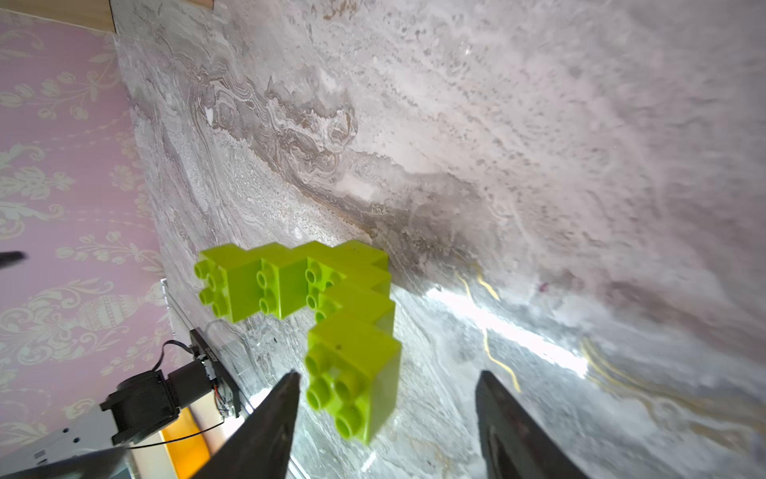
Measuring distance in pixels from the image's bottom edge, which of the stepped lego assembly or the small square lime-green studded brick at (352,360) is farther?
The stepped lego assembly.
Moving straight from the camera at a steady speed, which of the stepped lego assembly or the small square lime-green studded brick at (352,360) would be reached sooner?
The small square lime-green studded brick.
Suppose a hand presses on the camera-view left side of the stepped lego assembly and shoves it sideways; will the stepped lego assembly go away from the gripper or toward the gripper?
Toward the gripper.
